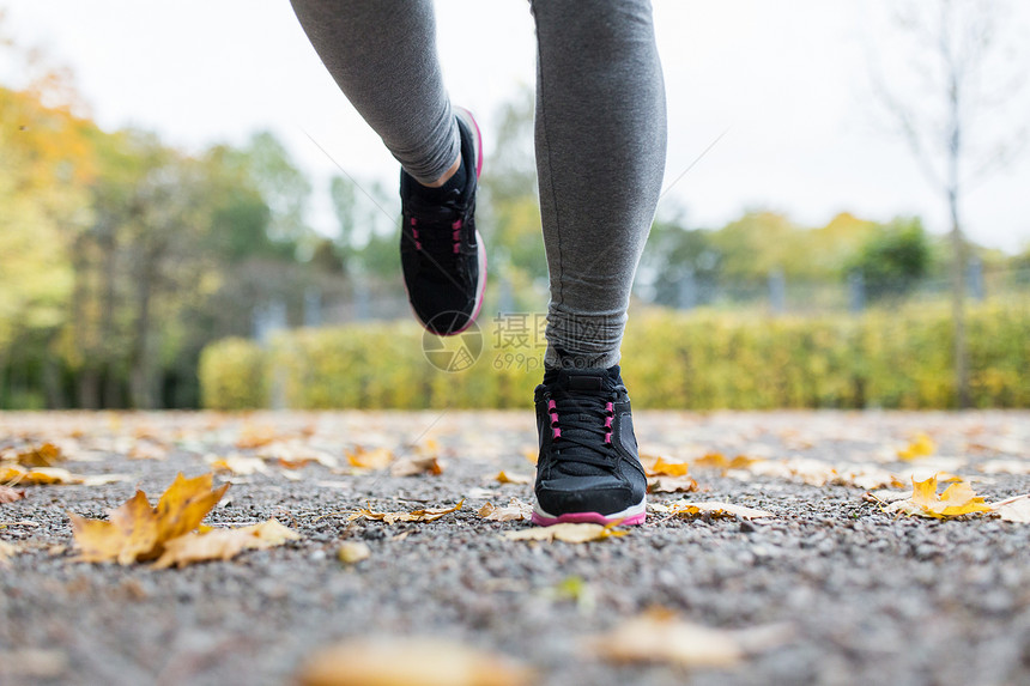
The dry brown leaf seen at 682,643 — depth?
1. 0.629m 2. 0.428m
1
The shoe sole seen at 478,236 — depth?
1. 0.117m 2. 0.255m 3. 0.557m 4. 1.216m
4
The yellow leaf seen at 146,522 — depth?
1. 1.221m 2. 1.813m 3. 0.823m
3
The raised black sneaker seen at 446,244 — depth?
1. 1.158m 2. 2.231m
1
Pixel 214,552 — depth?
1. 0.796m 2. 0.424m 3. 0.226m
1
